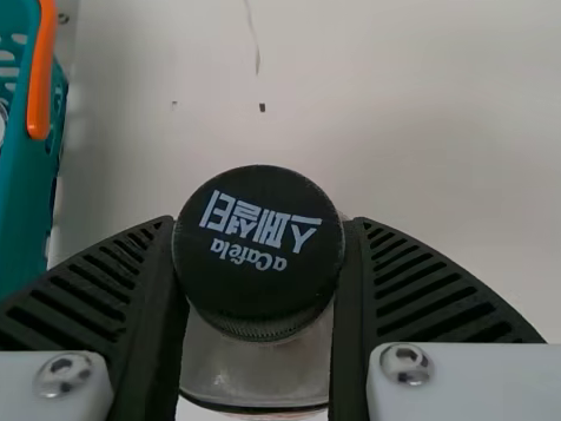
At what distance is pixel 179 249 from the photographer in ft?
0.349

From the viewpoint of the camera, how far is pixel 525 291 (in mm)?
271

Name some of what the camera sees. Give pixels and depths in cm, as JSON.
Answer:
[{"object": "cap", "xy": [258, 243], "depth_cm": 10.6}]

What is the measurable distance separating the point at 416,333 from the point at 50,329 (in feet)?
0.216

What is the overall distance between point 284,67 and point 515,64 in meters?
0.166

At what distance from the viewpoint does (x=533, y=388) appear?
64 mm

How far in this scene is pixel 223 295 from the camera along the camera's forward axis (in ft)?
0.332

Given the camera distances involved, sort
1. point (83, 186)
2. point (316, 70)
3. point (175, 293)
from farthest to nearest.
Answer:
point (316, 70)
point (83, 186)
point (175, 293)

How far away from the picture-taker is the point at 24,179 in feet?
0.761

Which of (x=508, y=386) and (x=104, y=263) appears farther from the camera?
(x=104, y=263)

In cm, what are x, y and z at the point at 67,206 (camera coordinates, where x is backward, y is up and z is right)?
(-28.5, 0.2, -13.0)

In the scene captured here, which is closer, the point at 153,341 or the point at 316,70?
the point at 153,341

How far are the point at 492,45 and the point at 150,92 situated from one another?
0.805ft

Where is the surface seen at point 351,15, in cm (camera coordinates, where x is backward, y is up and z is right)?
(-32.8, 14.3, 5.2)

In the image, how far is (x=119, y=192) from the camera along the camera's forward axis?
28.7 cm

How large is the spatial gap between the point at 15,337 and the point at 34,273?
0.626 feet

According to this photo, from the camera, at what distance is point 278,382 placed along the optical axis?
11.7cm

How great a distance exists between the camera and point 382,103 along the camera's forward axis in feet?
1.008
